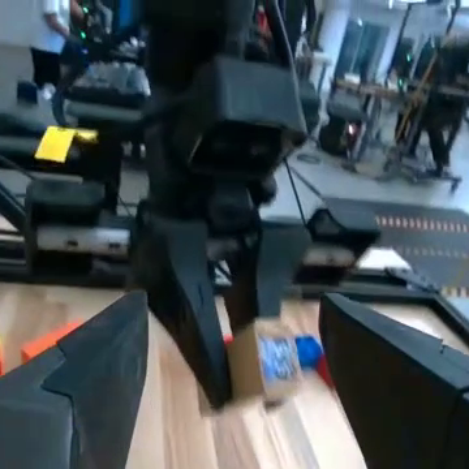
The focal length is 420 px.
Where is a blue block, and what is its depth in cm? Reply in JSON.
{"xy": [310, 351], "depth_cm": 45.8}
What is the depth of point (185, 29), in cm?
20.8
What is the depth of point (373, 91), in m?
4.354
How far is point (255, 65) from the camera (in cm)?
18.6
